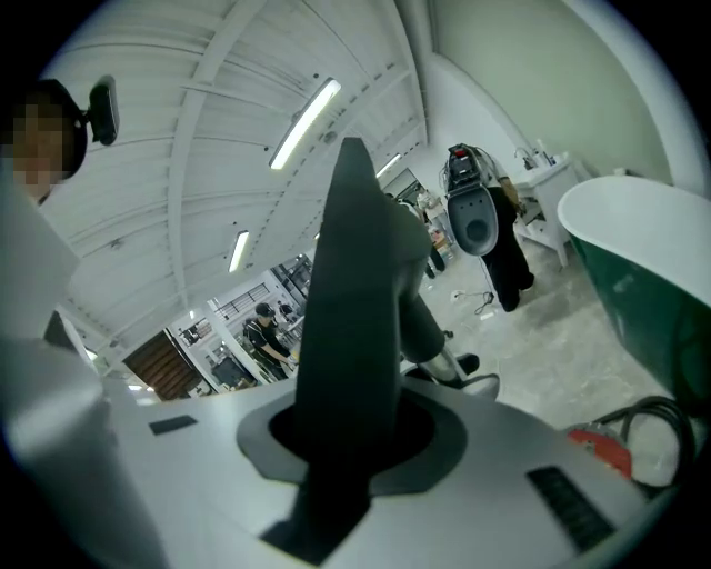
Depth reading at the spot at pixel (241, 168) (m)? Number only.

1.58

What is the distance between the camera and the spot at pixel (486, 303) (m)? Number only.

1.32

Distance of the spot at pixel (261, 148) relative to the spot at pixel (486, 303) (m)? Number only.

2.98

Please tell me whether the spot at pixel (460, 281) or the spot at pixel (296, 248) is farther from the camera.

spot at pixel (296, 248)

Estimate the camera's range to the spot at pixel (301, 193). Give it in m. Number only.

3.12

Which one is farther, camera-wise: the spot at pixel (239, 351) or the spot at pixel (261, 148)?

spot at pixel (239, 351)

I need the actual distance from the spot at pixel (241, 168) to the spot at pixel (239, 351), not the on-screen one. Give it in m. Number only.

3.55

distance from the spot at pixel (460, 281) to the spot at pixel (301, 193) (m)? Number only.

3.30

